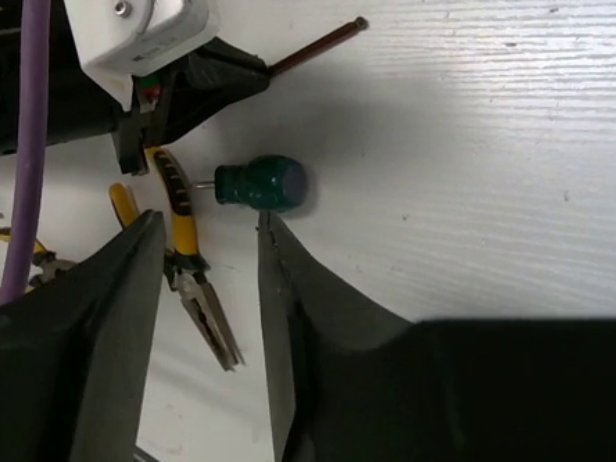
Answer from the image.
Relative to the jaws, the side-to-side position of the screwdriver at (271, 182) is 2.7 centimeters to the right.
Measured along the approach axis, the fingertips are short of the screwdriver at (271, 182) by 10.2 centimeters.
